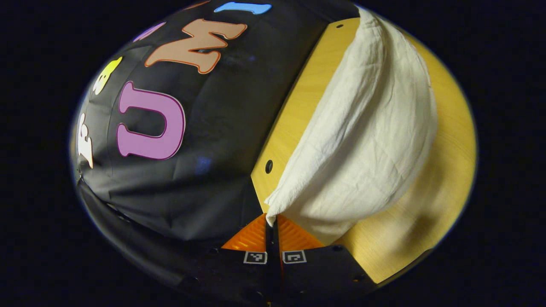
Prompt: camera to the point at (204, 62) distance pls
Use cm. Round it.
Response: 30 cm

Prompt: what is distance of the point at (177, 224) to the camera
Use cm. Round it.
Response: 44 cm

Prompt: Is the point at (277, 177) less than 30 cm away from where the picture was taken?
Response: no

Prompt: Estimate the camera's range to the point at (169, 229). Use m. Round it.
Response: 0.42 m

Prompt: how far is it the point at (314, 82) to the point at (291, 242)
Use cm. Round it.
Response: 50 cm

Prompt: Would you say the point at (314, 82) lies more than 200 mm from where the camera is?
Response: yes

